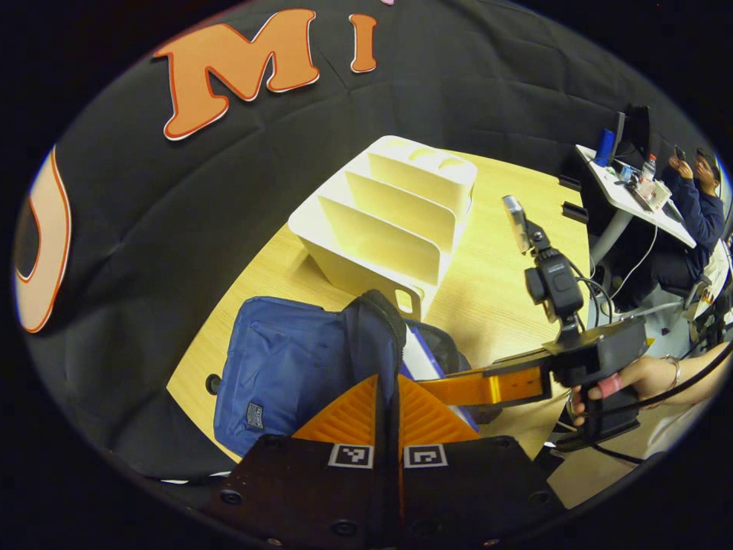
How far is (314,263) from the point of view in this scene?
572mm

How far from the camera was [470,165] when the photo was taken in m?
0.46

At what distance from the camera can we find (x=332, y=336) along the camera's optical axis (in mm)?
357

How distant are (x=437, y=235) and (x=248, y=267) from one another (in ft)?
1.57

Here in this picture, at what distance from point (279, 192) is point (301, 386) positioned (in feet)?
1.65

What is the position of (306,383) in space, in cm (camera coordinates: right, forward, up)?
(-9.2, 32.5, -18.2)

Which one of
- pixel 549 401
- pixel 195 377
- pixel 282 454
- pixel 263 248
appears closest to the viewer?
pixel 282 454

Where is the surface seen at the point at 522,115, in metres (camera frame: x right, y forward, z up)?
(0.695, 0.715, 0.843)

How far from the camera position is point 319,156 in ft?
2.02

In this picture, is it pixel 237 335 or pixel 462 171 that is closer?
pixel 237 335

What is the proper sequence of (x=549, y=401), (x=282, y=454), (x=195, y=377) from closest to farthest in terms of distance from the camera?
1. (x=282, y=454)
2. (x=549, y=401)
3. (x=195, y=377)

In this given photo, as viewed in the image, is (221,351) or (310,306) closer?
(310,306)

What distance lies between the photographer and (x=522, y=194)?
0.58 metres

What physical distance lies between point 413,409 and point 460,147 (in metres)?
1.32

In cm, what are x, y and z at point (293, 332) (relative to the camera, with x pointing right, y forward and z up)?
(-11.9, 37.3, -10.5)

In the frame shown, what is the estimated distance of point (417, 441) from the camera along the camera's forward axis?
73 mm

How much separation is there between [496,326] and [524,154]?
1081mm

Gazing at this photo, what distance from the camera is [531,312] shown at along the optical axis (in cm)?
39.9

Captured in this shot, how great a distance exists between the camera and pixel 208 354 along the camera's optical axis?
1.578 feet

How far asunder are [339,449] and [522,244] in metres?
0.28

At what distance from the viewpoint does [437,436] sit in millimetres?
74

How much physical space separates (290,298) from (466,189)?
0.47 metres
